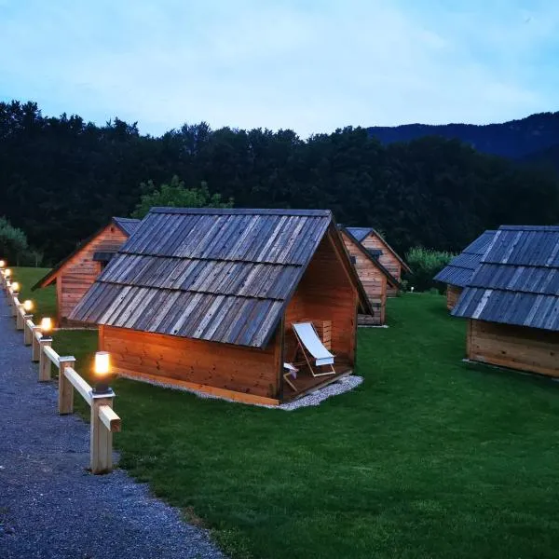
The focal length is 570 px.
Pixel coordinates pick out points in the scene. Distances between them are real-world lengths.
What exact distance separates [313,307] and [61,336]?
8574mm

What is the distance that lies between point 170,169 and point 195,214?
44.7 m

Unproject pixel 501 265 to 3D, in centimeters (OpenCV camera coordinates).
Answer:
(723, -44, 1853)

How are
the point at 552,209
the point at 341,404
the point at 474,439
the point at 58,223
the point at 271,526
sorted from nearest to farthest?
the point at 271,526
the point at 474,439
the point at 341,404
the point at 58,223
the point at 552,209

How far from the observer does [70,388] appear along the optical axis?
31.9 feet

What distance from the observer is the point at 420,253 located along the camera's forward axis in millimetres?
46812

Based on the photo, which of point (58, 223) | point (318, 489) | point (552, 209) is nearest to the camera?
point (318, 489)

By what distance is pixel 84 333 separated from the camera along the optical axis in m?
19.7

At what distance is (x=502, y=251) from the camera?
62.6 feet

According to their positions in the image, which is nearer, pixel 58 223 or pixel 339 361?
pixel 339 361

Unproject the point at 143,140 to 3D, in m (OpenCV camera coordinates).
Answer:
(-14.82, -15.23, 62.22)

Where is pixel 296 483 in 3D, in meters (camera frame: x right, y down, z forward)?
(0.22, 2.62, 7.32)

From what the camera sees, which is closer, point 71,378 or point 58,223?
point 71,378

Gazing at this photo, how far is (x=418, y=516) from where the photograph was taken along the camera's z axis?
6324 mm

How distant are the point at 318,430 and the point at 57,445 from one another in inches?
184

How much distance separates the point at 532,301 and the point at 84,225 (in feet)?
146

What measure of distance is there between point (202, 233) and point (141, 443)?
25.5 ft

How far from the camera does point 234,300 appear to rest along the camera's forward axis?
12.8 meters

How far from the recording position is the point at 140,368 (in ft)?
47.0

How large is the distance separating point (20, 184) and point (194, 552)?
2218 inches

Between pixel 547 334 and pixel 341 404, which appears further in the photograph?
pixel 547 334

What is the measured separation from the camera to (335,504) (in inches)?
259

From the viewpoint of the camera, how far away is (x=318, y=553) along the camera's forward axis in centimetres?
527
